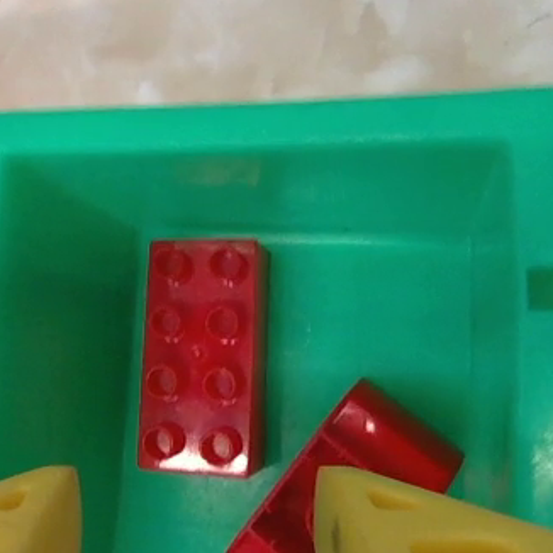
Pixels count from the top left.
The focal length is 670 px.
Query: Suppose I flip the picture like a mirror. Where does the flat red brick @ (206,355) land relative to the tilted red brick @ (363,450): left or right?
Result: right
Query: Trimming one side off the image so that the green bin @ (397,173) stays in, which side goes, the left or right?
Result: left
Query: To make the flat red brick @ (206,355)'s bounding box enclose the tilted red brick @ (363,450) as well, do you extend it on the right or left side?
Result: right
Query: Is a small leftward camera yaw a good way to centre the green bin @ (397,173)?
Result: no
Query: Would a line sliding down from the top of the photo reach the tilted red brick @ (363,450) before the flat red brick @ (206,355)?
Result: no
